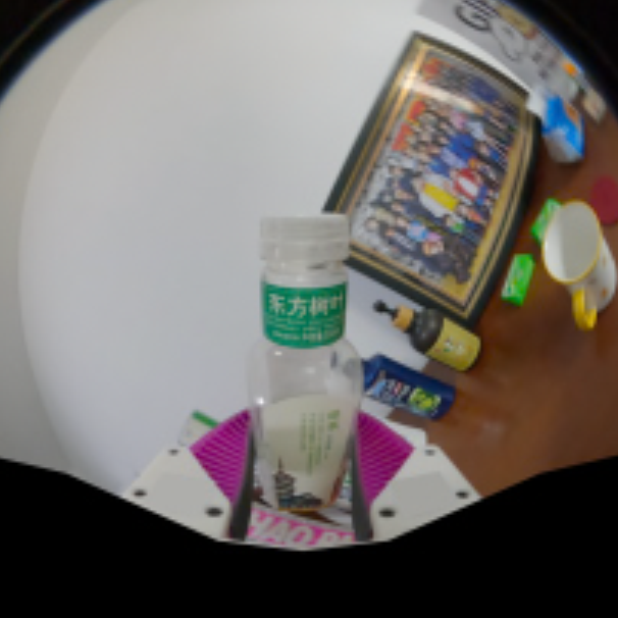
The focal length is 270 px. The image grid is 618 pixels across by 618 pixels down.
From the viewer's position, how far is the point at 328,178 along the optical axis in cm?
47.6

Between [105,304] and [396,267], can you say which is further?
[105,304]

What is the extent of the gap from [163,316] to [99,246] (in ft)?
0.958

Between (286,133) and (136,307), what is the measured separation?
1.802 ft

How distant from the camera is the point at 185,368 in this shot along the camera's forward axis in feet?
2.034

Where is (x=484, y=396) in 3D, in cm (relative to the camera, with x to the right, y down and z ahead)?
(26.4, 13.1, 32.0)

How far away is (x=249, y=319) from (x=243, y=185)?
0.946ft

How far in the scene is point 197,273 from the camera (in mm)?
552

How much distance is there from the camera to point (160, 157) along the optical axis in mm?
481

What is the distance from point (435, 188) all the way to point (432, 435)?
1.420ft

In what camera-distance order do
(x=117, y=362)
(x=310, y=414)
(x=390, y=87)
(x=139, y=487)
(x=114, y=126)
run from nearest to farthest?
(x=139, y=487)
(x=310, y=414)
(x=390, y=87)
(x=114, y=126)
(x=117, y=362)

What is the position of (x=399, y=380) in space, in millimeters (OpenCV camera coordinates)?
(137, 109, 379)

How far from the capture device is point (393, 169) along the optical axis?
0.409m

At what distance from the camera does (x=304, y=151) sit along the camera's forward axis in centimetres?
46.5

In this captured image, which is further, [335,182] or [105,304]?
[105,304]

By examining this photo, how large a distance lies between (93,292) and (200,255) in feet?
1.305

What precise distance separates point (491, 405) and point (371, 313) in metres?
0.304

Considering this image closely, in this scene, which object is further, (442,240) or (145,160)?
(145,160)

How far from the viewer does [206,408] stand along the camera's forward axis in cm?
65.3

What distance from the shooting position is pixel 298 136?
1.497ft

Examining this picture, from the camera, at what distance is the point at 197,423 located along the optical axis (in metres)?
0.337

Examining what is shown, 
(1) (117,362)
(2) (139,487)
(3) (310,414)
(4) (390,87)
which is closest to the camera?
(2) (139,487)

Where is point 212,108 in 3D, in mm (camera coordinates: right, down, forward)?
(-216, -453, 444)
